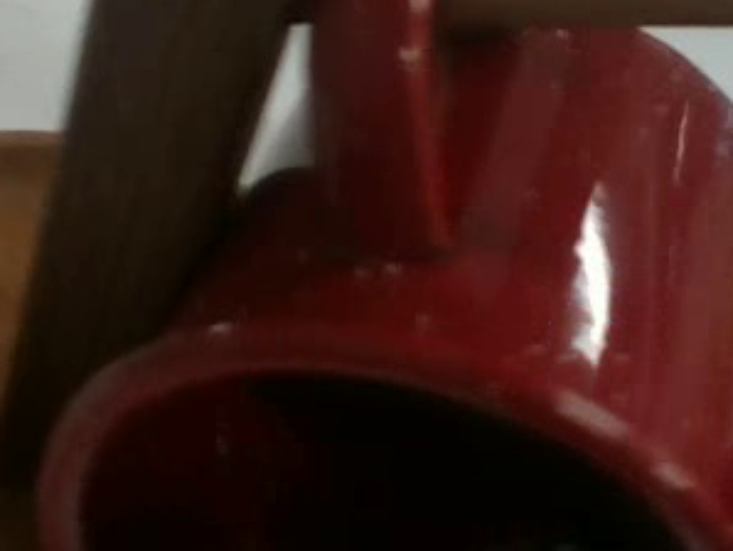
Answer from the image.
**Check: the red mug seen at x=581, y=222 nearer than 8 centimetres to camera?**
no

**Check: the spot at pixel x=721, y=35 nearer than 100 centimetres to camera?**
yes

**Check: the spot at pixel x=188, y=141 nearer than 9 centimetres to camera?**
no

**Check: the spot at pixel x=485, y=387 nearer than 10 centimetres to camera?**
no

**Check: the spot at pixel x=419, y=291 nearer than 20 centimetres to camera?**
yes

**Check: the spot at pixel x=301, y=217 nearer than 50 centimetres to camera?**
yes

